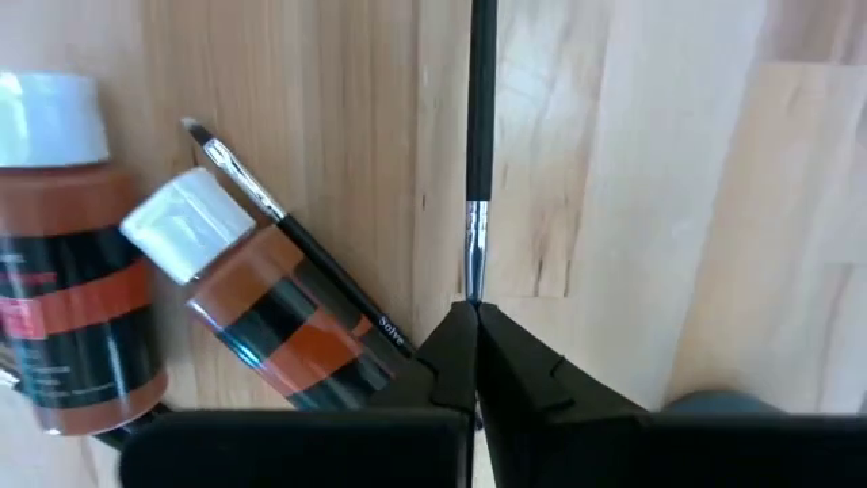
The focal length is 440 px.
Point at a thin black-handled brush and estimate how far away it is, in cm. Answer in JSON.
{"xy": [482, 34], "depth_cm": 11.9}
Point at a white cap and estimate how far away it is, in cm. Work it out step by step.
Location: (187, 222)
Endpoints: (150, 256), (225, 193)
Size in the image = √((225 − 150)² + (256 − 193)²) = 98 px
Physical size ≈ 2.5 cm
Depth = focal length × physical size ÷ size in the image = 440 × 2.5 ÷ 98 = 11.2 cm
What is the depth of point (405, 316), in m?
0.153
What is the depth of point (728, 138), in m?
0.135
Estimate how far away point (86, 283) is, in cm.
11.5
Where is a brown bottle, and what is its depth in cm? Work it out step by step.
Location: (73, 269)
Endpoints: (37, 74), (97, 431)
Size in the image = √((97 − 37)² + (431 − 74)²) = 362 px
Physical size ≈ 9.8 cm
Depth = focal length × physical size ÷ size in the image = 440 × 9.8 ÷ 362 = 11.9 cm
